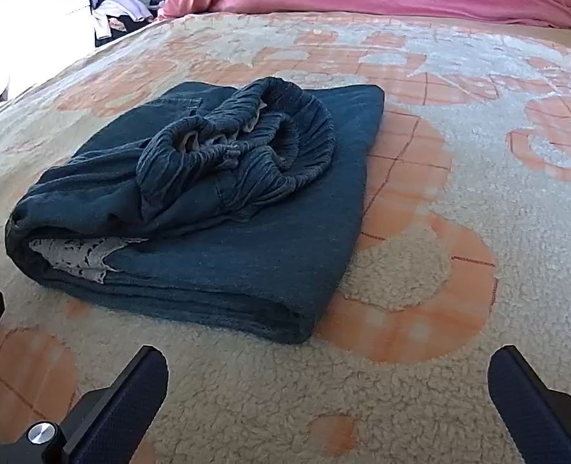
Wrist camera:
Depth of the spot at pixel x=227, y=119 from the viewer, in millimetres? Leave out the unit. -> 197
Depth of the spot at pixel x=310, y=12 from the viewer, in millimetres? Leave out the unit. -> 806
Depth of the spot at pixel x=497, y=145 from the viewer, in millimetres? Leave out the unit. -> 253
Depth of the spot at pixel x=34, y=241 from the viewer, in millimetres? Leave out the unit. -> 186
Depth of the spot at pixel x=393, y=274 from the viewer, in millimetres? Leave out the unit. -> 173
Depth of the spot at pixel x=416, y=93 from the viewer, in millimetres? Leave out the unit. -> 342
